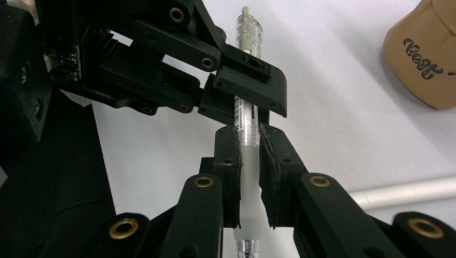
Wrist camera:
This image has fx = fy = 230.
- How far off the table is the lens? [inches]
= 7.3
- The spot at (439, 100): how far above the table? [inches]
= 0.6
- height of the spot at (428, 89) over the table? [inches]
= 0.8
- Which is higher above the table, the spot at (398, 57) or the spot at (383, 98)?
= spot at (398, 57)
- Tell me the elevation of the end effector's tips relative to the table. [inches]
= 3.1
